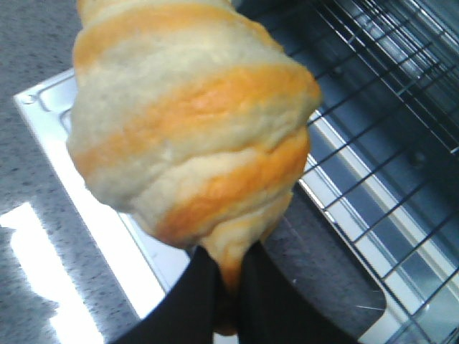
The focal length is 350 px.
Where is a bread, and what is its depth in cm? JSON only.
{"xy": [193, 121], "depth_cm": 10.4}
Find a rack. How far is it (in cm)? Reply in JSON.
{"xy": [387, 93], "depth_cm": 29.5}
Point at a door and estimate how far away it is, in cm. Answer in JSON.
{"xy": [108, 236], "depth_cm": 21.4}
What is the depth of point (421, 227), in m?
0.247
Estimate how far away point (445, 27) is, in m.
0.303
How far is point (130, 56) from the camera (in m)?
0.113
